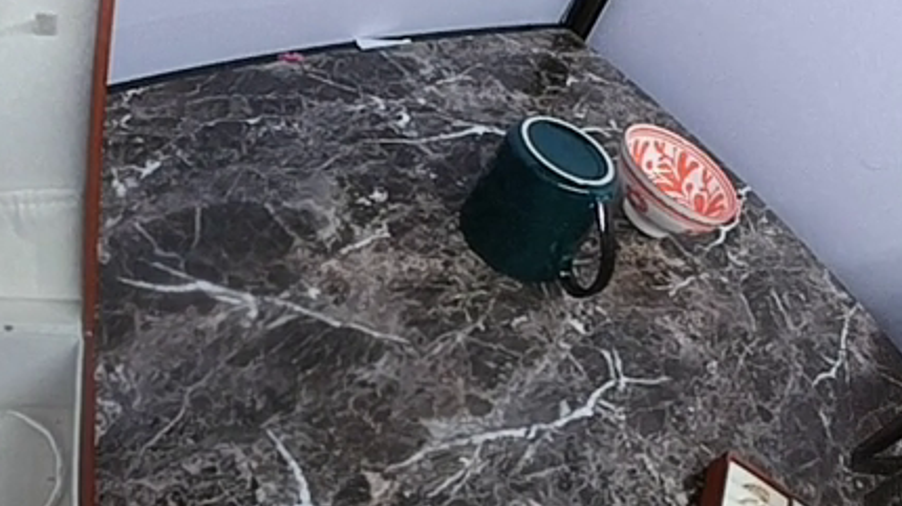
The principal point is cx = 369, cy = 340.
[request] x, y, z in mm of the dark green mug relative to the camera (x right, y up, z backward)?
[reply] (111, 94, -435)
